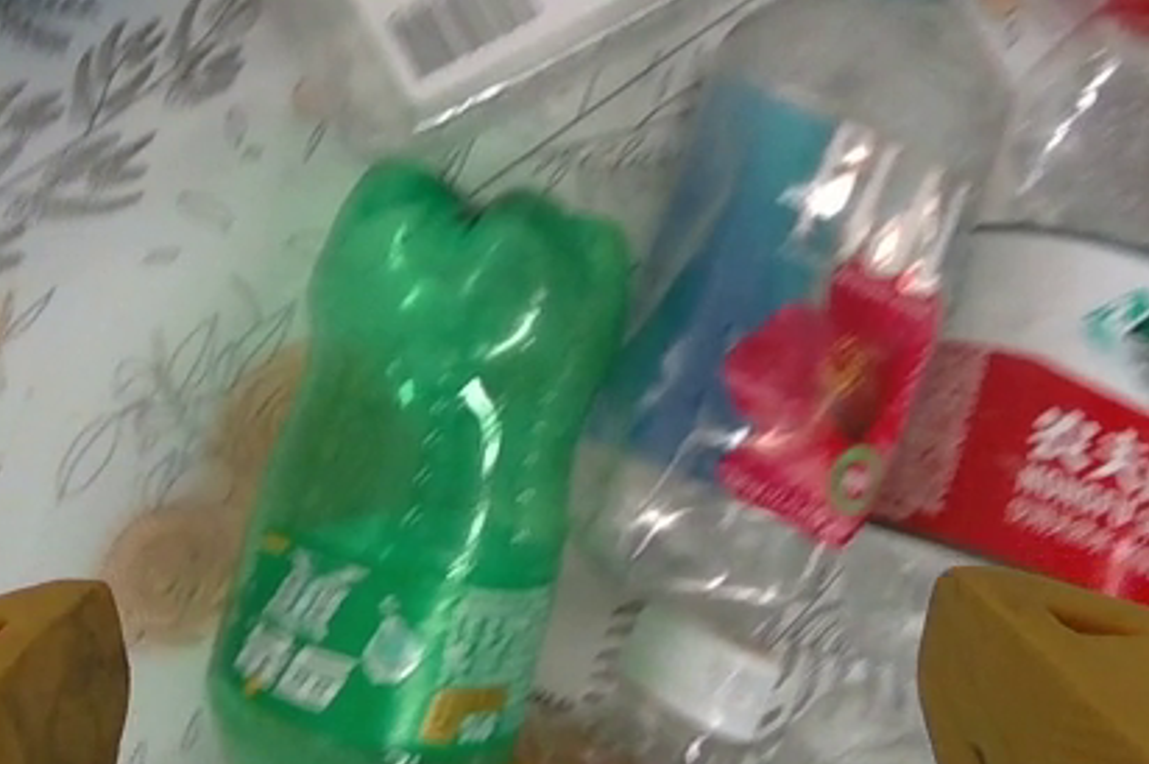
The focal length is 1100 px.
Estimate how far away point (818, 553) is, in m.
0.202
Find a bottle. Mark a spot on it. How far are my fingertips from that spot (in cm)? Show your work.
Where the fingertips would meet: at (523, 629), depth ≈ 9.3 cm
Bottle: at (380, 639), depth ≈ 18.6 cm
Forward = object depth - fingertip depth = 18.6 - 9.3 = 9.3 cm
Right of the fingertips ≈ -2.2 cm
Down from the fingertips ≈ 3.6 cm
Distance = sqrt(forward^2 + right^2 + down^2) = sqrt(9.3^2 + (-2.2)^2 + 3.6^2) = 10.2 cm
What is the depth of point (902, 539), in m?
0.210
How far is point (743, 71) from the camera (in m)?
0.219
